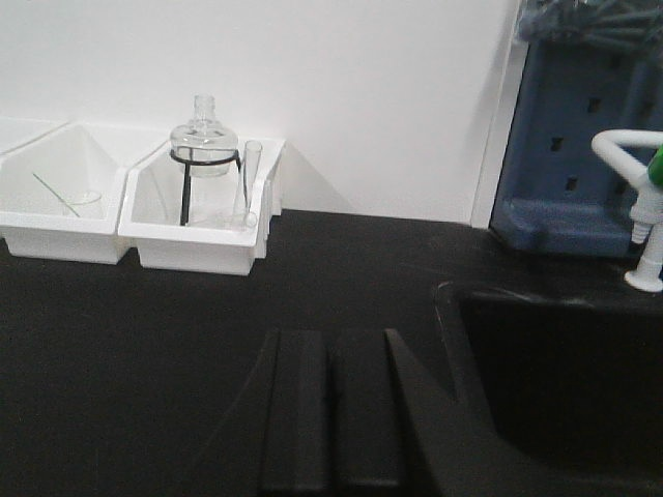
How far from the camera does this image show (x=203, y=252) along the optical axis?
598 mm

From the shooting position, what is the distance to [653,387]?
643 mm

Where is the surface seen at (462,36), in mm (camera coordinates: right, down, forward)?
(178, -264, 696)

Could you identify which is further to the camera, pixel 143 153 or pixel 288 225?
pixel 288 225

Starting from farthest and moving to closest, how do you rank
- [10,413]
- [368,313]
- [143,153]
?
1. [143,153]
2. [368,313]
3. [10,413]

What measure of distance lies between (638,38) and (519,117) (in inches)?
6.37

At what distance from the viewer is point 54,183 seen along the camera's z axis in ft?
2.279

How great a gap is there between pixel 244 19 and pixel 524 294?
51.1cm

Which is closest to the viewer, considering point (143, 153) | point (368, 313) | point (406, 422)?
point (406, 422)

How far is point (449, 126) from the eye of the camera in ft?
2.454

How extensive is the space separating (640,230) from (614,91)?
0.306 m

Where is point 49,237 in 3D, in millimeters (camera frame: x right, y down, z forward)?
(-318, 6, 583)

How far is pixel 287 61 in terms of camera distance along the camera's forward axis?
718mm

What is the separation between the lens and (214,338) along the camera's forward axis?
0.506 metres

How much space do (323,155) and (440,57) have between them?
216 mm

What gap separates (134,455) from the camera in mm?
379

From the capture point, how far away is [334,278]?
628 mm

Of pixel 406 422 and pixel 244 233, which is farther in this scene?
pixel 244 233

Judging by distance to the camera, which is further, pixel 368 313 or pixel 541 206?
pixel 541 206

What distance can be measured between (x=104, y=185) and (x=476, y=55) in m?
0.569

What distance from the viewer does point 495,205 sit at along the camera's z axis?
773mm

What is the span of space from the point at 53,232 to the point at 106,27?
0.310 meters

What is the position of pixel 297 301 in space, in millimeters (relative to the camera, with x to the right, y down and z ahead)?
(-37, 79, 575)
